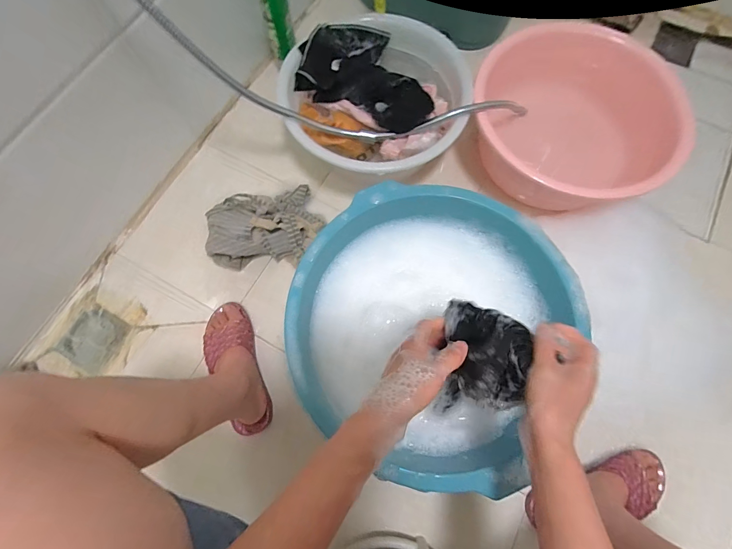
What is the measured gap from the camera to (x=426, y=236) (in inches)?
21.52

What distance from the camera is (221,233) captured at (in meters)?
0.61

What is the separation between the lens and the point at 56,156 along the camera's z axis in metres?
0.53

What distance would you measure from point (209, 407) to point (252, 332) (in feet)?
0.69

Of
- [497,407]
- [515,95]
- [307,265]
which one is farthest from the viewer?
[515,95]

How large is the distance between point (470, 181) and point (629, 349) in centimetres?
42.4

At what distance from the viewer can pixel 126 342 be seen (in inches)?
24.87

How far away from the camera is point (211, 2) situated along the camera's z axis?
626 millimetres

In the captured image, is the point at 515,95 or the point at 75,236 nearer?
the point at 75,236

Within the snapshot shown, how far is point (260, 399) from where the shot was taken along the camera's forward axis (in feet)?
1.85

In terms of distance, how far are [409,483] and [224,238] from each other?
481mm

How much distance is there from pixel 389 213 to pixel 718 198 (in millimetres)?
685

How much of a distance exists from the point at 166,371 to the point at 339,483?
50.1 cm

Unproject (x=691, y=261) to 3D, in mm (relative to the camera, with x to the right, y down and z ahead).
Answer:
(577, -23, 611)

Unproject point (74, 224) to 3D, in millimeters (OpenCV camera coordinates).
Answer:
(-518, -89, 613)

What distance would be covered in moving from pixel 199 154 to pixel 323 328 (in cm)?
51.0

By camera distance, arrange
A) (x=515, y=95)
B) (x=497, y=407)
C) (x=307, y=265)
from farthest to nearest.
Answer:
(x=515, y=95) → (x=307, y=265) → (x=497, y=407)

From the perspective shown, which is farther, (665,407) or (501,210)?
(665,407)

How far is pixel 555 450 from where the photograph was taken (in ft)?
0.96

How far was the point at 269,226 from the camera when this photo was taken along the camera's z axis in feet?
2.06

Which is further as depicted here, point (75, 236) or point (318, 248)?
point (75, 236)

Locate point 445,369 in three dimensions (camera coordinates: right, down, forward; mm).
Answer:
(71, 85, 310)

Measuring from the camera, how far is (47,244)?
589 millimetres
